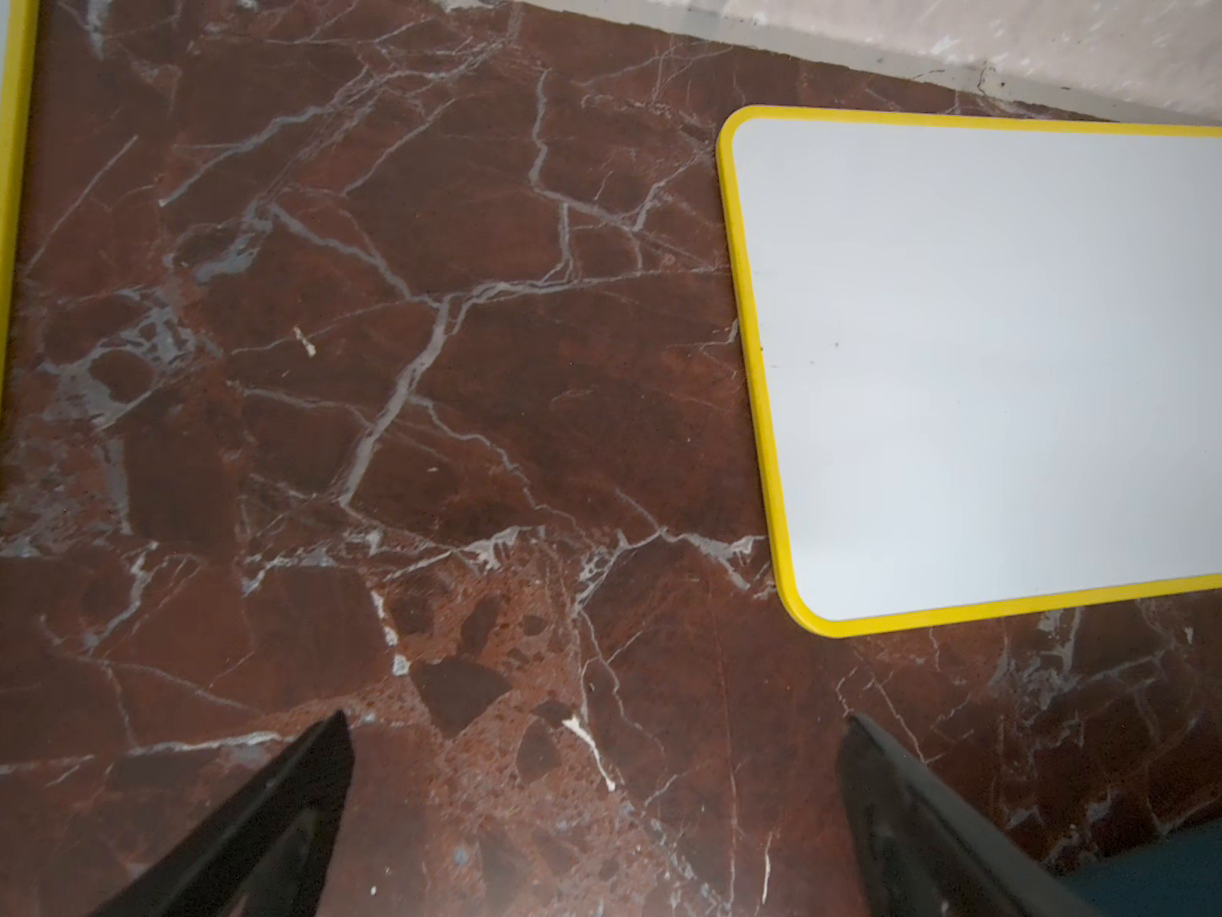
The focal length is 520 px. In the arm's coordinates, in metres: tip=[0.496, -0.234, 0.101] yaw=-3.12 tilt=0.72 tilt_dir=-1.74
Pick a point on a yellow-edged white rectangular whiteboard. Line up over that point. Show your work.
Yellow-edged white rectangular whiteboard: pixel (1034, 338)
Where the gripper would land: (546, 673)
Error right in the image ≈ 0.218 m
Error up in the image ≈ 0.127 m
Image right, in the arm's axes = (cos(yaw), sin(yaw)) = (cos(-3.12), sin(-3.12)) = (-1.000, -0.022)
Image up, in the arm's axes = (-sin(yaw), cos(yaw)) = (0.022, -1.000)
Move = error right · image right + error up · image up = 0.218 · (-1.000, -0.022) + 0.127 · (0.022, -1.000) = (-0.215, -0.132) m
New position = tip + move = (0.496, -0.234) + (-0.215, -0.132) = (0.281, -0.366) m
Distance to move = √((-0.215)² + (-0.132)²) = 0.252 m
Lined up to begin with (within 0.02 m)? 0.252 ≥ 0.02, so no
